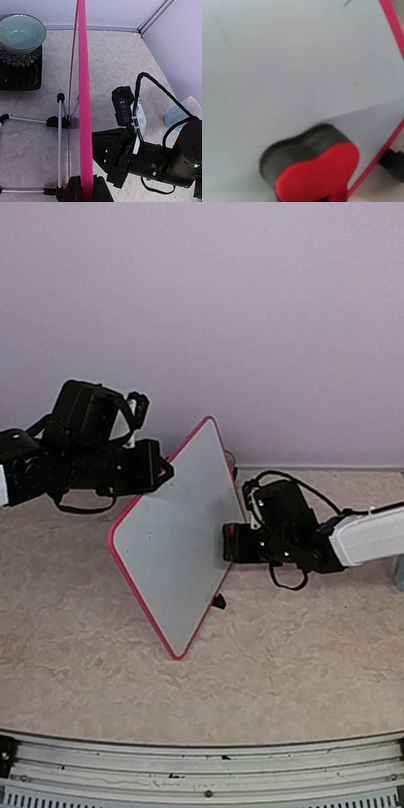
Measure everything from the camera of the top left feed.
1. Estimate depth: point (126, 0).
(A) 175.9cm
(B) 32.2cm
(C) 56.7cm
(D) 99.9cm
(C) 56.7cm
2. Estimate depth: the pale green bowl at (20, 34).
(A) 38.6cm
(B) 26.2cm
(A) 38.6cm
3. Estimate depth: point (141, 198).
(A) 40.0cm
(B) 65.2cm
(A) 40.0cm
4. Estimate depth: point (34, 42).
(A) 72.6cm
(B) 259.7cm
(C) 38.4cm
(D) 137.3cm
(C) 38.4cm
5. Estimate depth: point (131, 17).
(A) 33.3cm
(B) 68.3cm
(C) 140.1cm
(B) 68.3cm
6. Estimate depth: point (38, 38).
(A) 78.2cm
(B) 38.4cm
(B) 38.4cm
